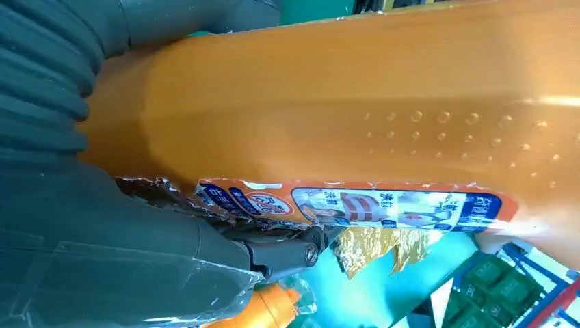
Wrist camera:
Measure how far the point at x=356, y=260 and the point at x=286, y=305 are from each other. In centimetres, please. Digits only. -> 15.5
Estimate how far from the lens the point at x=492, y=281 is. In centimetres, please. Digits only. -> 238.2
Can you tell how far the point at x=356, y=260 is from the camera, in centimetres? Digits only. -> 45.7
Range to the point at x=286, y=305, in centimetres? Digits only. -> 34.4
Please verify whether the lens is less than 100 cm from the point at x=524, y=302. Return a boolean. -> false
